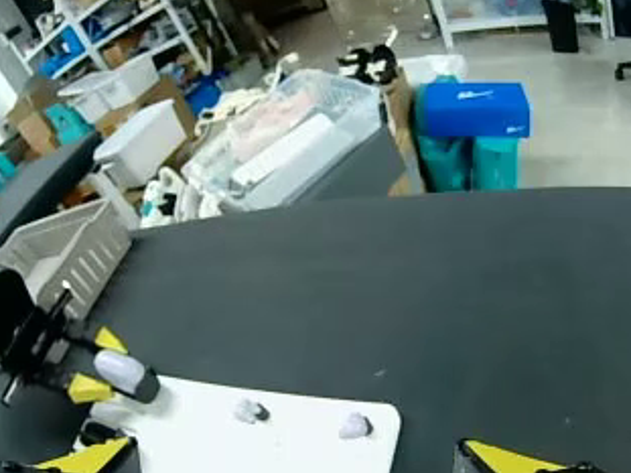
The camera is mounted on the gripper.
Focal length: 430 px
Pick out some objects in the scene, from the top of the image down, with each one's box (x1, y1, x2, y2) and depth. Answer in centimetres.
- cardboard box: [99, 35, 142, 69]; 327.5 cm
- cardboard box: [6, 77, 59, 156]; 279.4 cm
- blue box: [416, 81, 530, 138]; 113.4 cm

